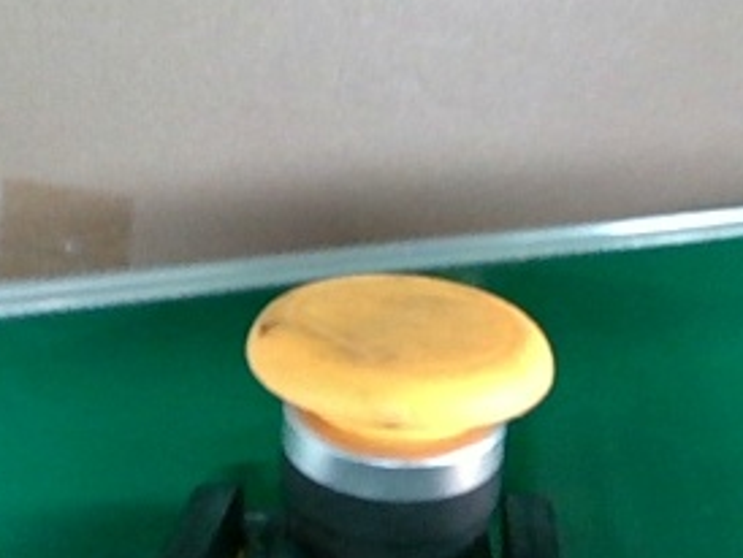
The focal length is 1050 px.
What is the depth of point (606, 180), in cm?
23.2
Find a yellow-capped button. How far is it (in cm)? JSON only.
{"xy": [394, 364], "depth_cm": 12.9}
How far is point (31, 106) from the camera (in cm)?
23.0
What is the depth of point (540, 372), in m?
0.132
